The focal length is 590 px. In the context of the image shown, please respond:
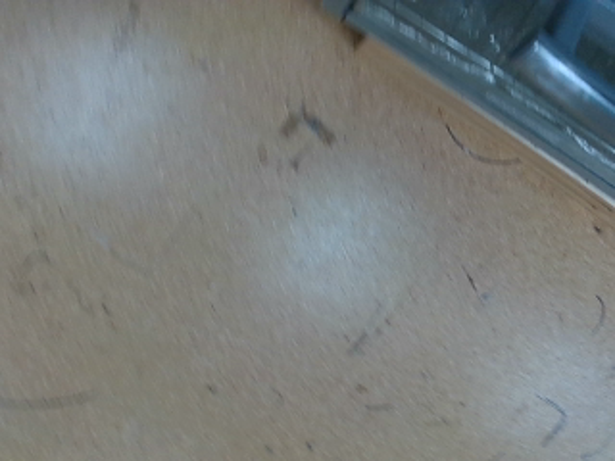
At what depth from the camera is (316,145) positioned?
50.6 cm

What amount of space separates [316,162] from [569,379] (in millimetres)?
320

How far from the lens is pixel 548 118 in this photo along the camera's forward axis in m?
0.426

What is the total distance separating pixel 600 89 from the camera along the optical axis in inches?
10.31

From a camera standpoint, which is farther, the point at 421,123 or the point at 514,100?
the point at 421,123

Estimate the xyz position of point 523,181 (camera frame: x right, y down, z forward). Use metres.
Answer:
(0.186, -0.042, 0.531)

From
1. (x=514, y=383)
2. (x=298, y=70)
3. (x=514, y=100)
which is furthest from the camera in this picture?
(x=514, y=383)

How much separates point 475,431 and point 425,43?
14.31 inches

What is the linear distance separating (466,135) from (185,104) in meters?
0.243

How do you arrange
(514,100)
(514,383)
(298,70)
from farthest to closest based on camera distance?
(514,383) → (298,70) → (514,100)

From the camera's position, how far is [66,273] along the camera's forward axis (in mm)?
500

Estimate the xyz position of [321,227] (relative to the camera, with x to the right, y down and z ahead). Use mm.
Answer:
(5, 0, 518)

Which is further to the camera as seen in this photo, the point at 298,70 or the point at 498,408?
the point at 498,408

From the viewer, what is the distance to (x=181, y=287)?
20.18 inches

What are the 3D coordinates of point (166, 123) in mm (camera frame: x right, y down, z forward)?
(-125, -87, 490)

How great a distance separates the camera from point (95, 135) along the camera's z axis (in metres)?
0.486

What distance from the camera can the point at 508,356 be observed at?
1.820 ft

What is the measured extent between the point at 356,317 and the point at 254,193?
0.146 metres

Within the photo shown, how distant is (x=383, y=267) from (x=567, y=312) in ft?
0.597

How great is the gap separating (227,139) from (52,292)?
0.197 metres

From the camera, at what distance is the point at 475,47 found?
1.334 feet

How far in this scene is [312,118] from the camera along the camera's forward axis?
0.503 metres
